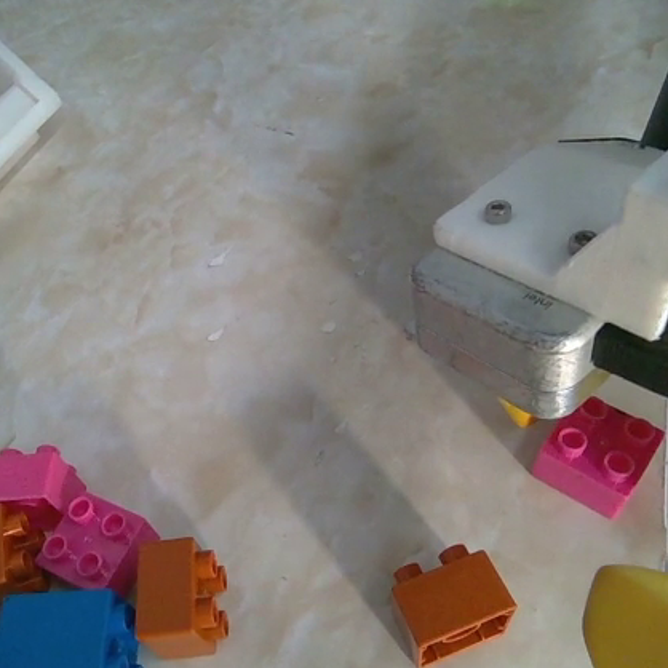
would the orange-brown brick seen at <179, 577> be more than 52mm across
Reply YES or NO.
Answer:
NO.
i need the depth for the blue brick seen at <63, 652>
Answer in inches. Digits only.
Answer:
7.7
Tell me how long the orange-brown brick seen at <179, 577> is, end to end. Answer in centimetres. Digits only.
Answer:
4.0
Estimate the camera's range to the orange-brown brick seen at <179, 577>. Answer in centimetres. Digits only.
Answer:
20.4
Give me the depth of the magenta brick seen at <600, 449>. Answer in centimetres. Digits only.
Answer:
21.7
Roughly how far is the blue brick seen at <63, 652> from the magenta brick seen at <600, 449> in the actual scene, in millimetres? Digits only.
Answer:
191
